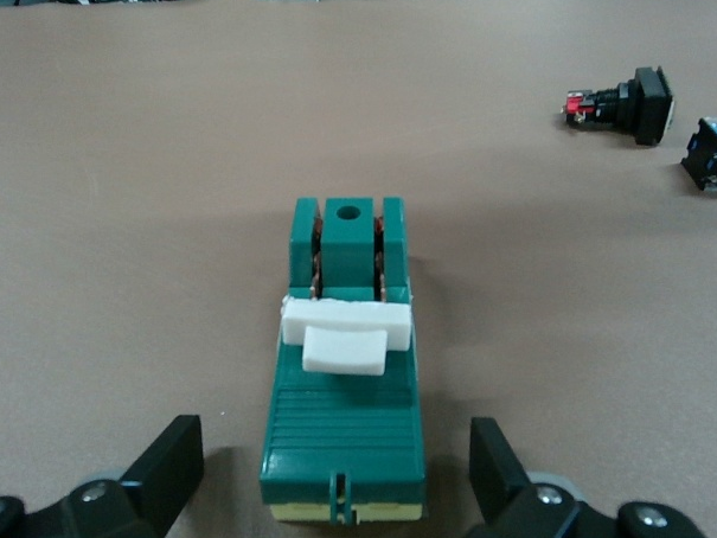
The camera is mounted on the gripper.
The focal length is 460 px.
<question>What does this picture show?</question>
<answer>A green and white electrical-looking device lies on a plain surface between two black gripper fingers, with small black components off to the upper right.</answer>
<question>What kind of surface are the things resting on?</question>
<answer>They are resting on a plain, flat, brownish-grey surface.</answer>
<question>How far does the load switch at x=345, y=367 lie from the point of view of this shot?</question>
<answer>12.5 centimeters.</answer>
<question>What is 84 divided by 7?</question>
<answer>84 divided by 7 is 12.</answer>
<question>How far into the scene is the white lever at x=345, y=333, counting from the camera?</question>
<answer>13.2 centimeters.</answer>
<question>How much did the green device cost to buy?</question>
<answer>The photo can't tell us what it cost.</answer>
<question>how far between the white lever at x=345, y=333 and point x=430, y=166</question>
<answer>18.1 centimeters.</answer>
